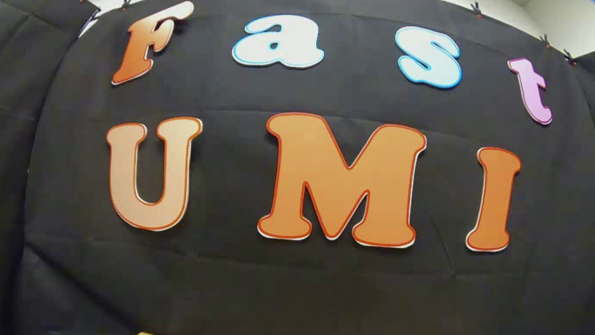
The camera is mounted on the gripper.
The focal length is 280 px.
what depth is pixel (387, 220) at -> about 25.5 inches
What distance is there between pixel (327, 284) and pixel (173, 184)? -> about 19.8 inches
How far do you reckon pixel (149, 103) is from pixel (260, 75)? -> about 12.5 inches
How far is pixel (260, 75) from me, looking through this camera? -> about 27.1 inches
